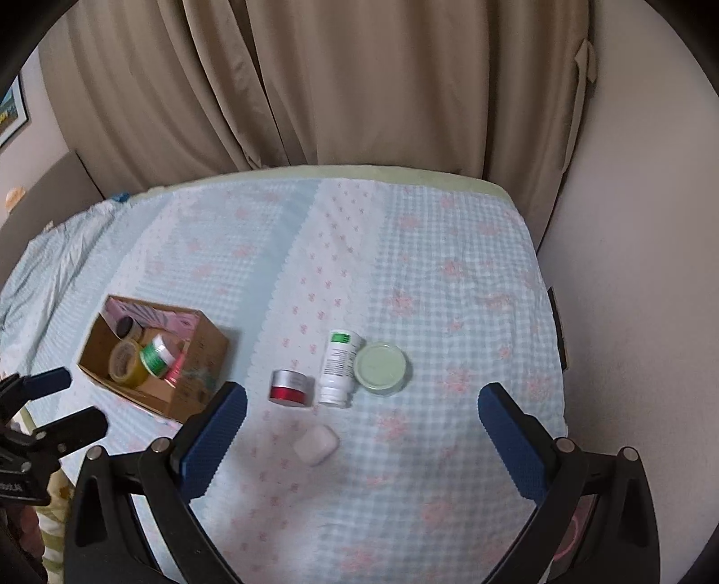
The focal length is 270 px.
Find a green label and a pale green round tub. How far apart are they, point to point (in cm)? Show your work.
Green label: pixel (338, 369), depth ~ 35.5 cm
Pale green round tub: pixel (382, 369), depth ~ 35.3 cm
Gap in the image plane ~ 5.8 cm
Depth gap = 35.5 - 35.3 = 0.2 cm
Straight-line distance = sqrt(gap in the image plane**2 + depth gap**2) = sqrt(5.8**2 + 0.2**2) = 5.8 cm
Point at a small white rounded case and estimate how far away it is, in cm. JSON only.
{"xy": [316, 445], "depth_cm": 33.1}
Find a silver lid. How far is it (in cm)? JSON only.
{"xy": [291, 382], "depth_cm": 34.8}
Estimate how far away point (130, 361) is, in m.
0.384
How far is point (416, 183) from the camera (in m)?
0.638
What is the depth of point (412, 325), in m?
0.423
